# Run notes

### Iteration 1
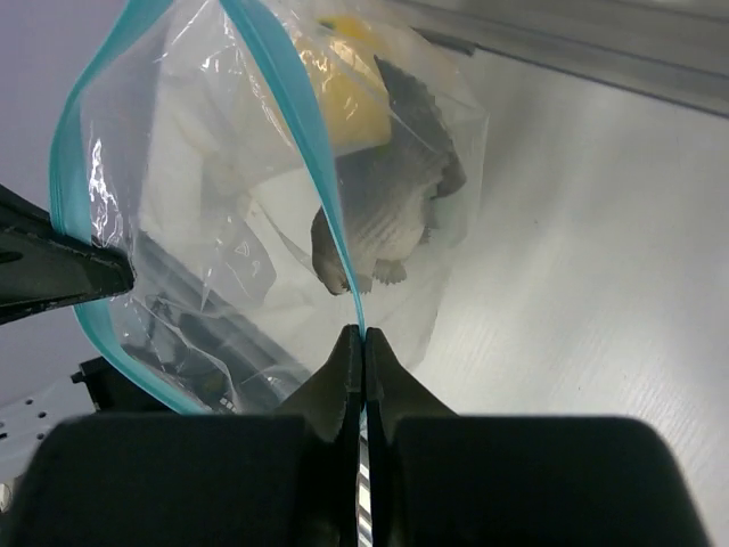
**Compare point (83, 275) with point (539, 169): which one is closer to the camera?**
point (83, 275)

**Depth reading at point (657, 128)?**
around 25.0 centimeters

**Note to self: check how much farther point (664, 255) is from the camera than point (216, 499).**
around 22.3 centimeters


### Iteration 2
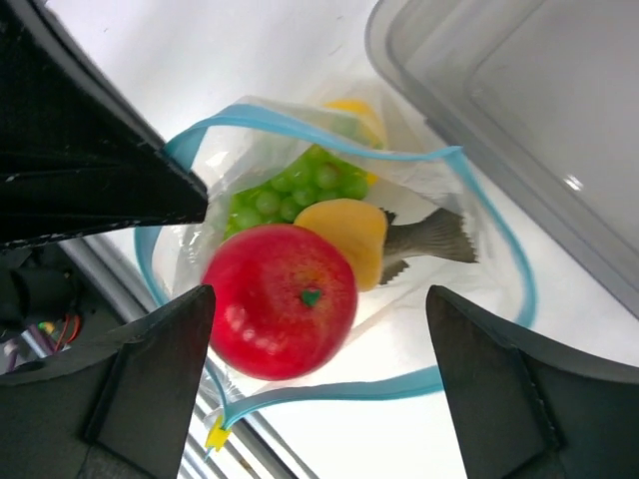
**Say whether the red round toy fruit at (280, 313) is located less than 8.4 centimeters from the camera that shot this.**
no

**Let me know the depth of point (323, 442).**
around 38.2 centimeters

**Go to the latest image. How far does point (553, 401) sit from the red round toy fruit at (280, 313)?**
around 11.5 centimeters

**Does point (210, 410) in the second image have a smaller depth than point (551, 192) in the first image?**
no

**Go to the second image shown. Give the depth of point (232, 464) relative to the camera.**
around 40.4 centimeters

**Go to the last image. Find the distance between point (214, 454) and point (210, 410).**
around 4.7 centimeters

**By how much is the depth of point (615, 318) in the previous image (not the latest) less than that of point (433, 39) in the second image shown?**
8.4 centimeters

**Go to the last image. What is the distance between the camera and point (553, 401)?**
around 6.8 centimeters

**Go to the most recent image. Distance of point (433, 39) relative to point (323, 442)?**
around 39.7 centimeters

